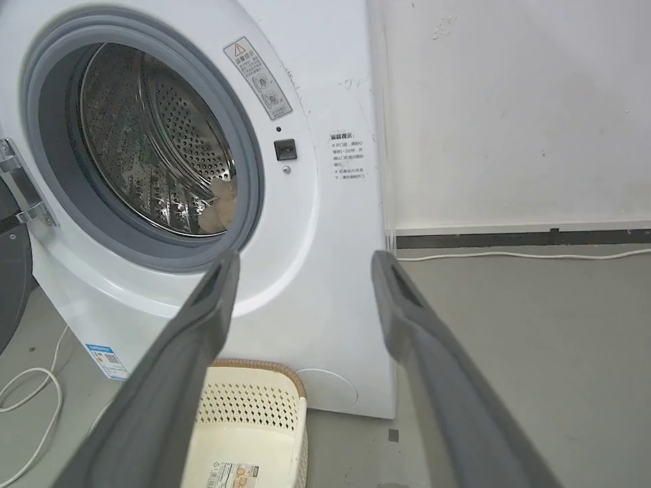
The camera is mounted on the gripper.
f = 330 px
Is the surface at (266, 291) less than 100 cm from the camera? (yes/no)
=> yes
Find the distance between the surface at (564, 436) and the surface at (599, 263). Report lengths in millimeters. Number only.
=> 483
